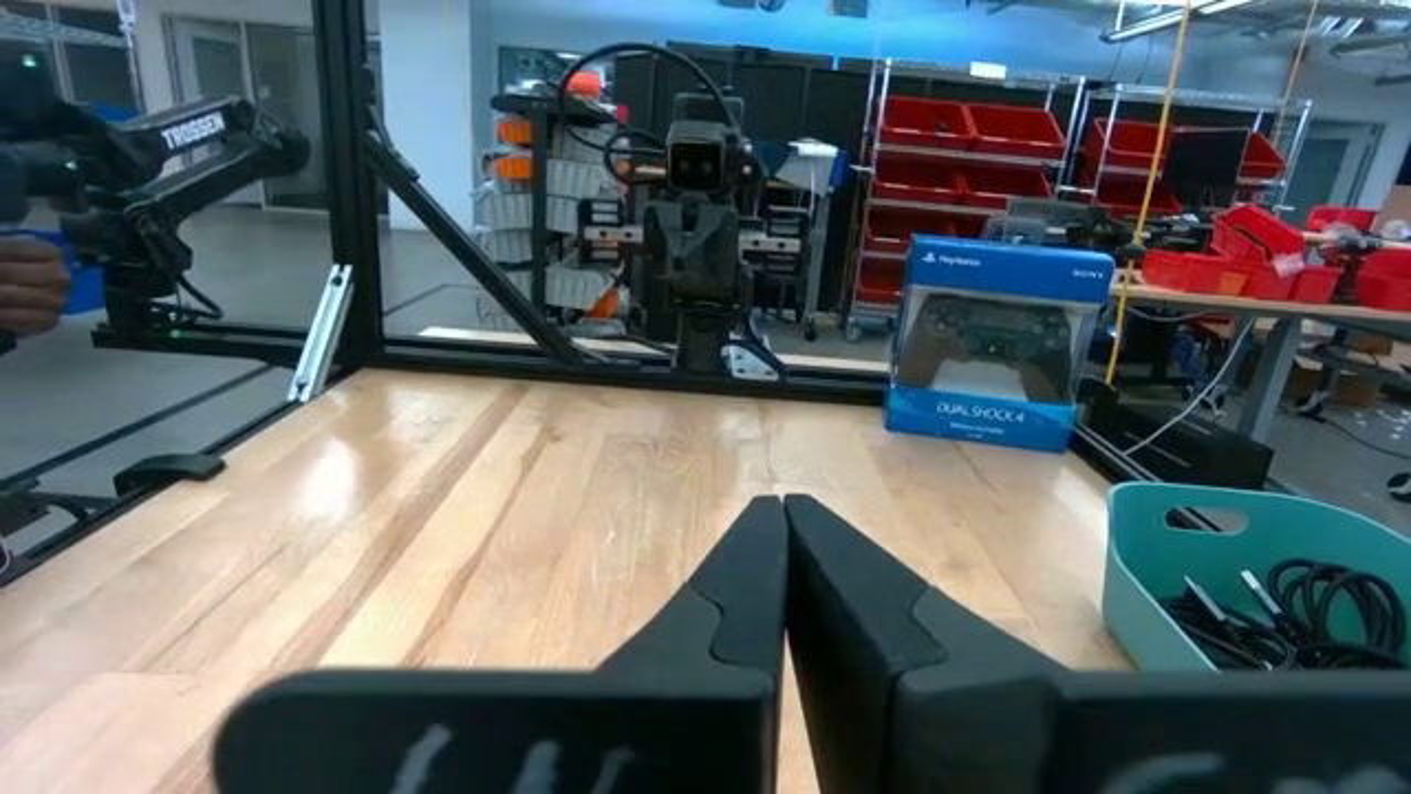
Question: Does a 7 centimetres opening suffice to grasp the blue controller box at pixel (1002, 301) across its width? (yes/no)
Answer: no

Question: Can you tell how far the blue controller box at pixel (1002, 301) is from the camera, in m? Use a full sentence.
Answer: The camera is separated from the blue controller box at pixel (1002, 301) by 0.632 metres.

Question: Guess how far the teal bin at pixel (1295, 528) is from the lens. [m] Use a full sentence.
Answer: The camera is separated from the teal bin at pixel (1295, 528) by 0.403 metres.

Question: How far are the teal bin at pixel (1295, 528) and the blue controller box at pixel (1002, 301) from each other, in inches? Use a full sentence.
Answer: The Euclidean distance from the teal bin at pixel (1295, 528) to the blue controller box at pixel (1002, 301) measures 11.4 inches.

